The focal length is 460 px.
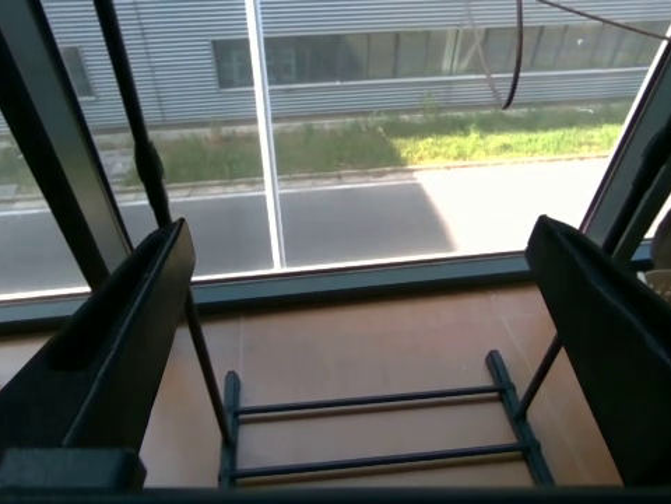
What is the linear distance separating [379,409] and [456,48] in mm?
934

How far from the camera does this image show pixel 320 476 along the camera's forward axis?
3.373 ft

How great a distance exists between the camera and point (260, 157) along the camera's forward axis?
4.192 feet

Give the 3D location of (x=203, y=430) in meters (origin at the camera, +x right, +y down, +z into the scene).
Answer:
(-0.333, 0.449, 1.136)

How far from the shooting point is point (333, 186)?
137.9cm

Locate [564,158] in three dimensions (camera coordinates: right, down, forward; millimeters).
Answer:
(709, -289, 1420)

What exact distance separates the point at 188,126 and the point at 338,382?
0.793 meters

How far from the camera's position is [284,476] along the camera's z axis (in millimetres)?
1025

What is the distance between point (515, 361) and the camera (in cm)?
129.9

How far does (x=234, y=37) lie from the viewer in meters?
1.052

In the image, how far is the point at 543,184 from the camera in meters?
1.477

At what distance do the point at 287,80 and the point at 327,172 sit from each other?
30.0 cm

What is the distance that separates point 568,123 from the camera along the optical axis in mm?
1331

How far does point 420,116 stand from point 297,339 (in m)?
0.727

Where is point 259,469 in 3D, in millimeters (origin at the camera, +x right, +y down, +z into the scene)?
(-171, 486, 1011)

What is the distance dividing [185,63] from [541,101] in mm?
950

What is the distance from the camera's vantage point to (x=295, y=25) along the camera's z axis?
105.2cm

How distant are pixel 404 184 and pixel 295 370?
64.4cm
